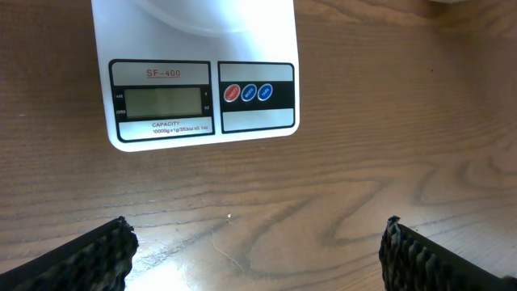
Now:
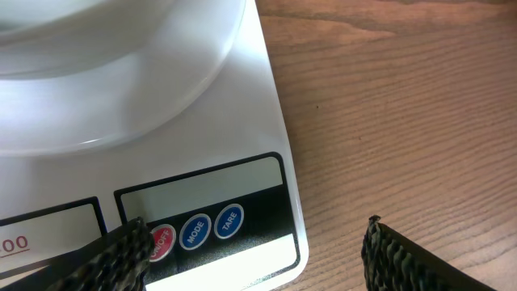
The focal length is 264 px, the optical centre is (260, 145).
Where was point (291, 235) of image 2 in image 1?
[292, 109]
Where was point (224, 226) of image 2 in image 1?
[262, 94]
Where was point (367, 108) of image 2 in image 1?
[339, 60]
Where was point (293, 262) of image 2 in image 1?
[291, 124]
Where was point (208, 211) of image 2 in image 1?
[256, 83]
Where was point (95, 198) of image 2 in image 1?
[209, 62]
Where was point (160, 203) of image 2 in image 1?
[236, 73]
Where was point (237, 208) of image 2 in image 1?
[270, 87]
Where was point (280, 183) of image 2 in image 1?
[291, 80]
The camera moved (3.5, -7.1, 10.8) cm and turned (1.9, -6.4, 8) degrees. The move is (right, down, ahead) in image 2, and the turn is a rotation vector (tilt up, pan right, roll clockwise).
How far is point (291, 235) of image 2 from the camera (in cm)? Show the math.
Same point in image 1: (292, 109)
Lens distortion: small
With the camera's turn undone = (292, 109) rotated by (-1.9, 6.4, -8) degrees = (317, 111)
Disparity in y = 111 − 235 = -124 px
Pixels from centre = 111 − 145 = -34 px
Depth = (focal length × move down − pixels from centre × move ahead) ÷ disparity = (264 × (-7.1) − (-34) × 10.8) ÷ (-124) = (-1874.4 − (-367.2)) ÷ (-124) = -1507.2 ÷ (-124) = 12.2 cm
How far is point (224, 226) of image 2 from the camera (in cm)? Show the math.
Same point in image 1: (262, 94)
Lens distortion: small
With the camera's turn undone = (262, 94) rotated by (-1.9, 6.4, -8) degrees = (285, 101)
Disparity in y = 101 − 226 = -125 px
Pixels from centre = 101 − 145 = -44 px
Depth = (focal length × move down − pixels from centre × move ahead) ÷ disparity = (264 × (-7.1) − (-44) × 10.8) ÷ (-125) = (-1874.4 − (-475.2)) ÷ (-125) = -1399.2 ÷ (-125) = 11.2 cm
